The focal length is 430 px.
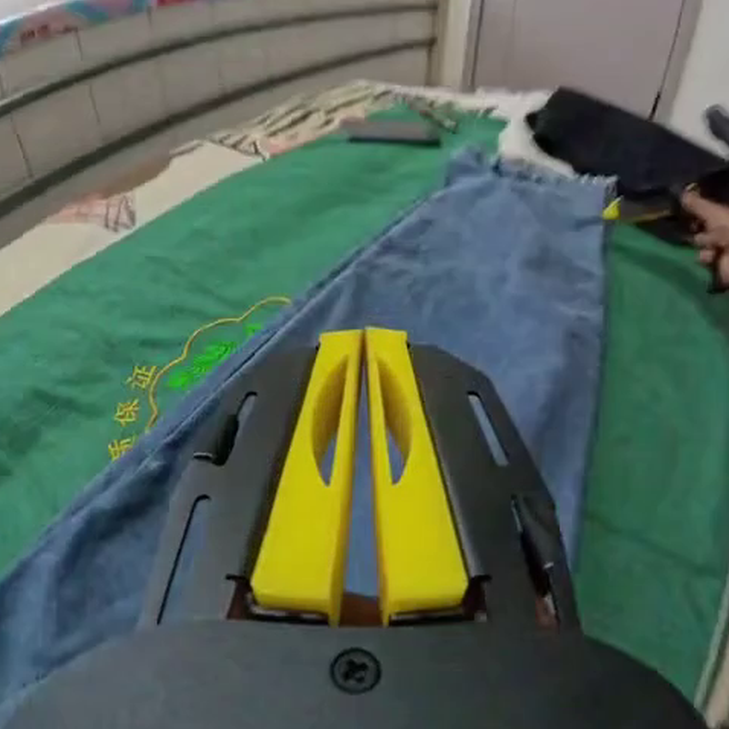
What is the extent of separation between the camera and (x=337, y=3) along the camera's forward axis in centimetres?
140.7

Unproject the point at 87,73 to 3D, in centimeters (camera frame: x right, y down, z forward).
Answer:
(-73.2, -75.0, 83.0)

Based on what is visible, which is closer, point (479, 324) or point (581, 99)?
point (479, 324)

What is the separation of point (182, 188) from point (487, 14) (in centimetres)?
231.3

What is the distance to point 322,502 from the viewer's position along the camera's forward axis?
78 mm

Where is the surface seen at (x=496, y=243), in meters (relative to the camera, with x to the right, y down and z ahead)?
(0.167, -0.153, 0.516)

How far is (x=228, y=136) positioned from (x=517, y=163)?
576 millimetres

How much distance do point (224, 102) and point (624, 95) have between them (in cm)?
206.0

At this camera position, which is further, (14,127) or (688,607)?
(14,127)

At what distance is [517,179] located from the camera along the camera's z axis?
2.124 feet

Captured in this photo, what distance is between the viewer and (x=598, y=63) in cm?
176.8

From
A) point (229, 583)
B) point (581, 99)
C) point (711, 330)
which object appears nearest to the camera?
point (229, 583)

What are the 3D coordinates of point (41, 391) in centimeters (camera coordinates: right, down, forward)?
(-32.8, 3.0, 36.7)

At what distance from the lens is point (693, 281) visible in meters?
0.513

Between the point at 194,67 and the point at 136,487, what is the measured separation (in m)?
1.344

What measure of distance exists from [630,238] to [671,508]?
442 millimetres

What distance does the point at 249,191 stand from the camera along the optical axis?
60.5 cm

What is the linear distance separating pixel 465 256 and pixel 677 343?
11.13 inches

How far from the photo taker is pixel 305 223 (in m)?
0.566

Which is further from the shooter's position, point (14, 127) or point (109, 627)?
point (14, 127)

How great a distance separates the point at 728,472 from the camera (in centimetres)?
32.5

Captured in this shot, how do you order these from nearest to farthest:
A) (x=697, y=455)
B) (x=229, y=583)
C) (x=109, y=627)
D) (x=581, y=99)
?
(x=229, y=583)
(x=109, y=627)
(x=697, y=455)
(x=581, y=99)

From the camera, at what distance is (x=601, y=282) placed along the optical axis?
47.5 centimetres
